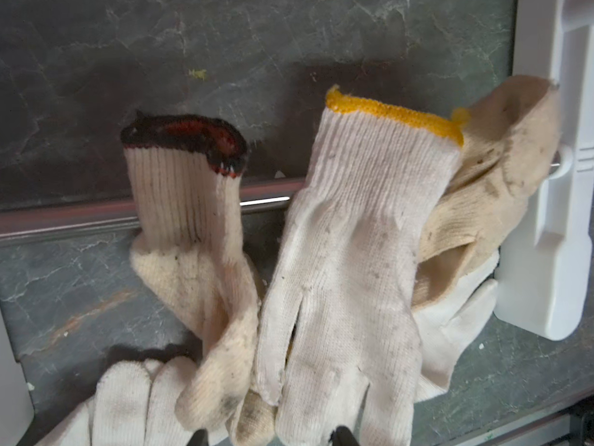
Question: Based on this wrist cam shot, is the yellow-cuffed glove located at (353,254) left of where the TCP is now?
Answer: no

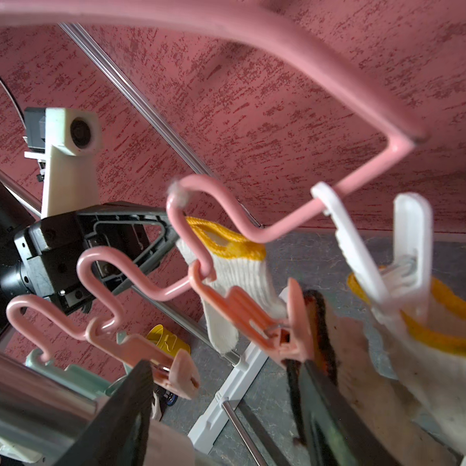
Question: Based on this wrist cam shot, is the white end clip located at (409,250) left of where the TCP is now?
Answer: no

